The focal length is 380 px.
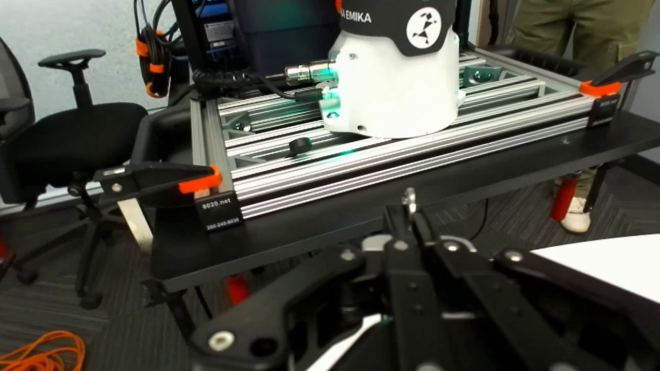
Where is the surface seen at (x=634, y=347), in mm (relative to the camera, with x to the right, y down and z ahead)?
(73, 39, 91)

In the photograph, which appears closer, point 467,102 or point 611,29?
point 467,102

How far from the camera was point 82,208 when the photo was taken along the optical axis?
1.764 metres

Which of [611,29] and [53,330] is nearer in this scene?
[611,29]

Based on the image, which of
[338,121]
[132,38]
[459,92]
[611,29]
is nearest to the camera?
[338,121]

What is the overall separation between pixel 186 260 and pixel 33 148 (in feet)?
4.302

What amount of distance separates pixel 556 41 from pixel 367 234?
1.281 metres

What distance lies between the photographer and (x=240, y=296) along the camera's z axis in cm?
45.8

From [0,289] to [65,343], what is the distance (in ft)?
1.731

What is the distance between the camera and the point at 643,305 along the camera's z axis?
0.319ft

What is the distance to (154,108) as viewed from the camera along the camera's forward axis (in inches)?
79.11

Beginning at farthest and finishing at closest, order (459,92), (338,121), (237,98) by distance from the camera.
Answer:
(237,98)
(459,92)
(338,121)

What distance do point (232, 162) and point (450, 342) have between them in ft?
1.181

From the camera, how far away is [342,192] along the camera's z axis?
401mm

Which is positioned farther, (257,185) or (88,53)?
(88,53)

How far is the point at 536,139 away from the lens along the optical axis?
452mm

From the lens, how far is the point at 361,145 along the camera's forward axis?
1.348 ft

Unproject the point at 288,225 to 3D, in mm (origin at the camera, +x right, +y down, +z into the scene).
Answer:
(-41, 39, 370)

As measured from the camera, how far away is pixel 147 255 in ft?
1.263

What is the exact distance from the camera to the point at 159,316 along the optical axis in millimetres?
1372

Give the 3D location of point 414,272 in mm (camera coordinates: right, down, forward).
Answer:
(23, 24, 105)

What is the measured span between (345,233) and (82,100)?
167.2 cm

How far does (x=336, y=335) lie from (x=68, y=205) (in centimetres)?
235.3
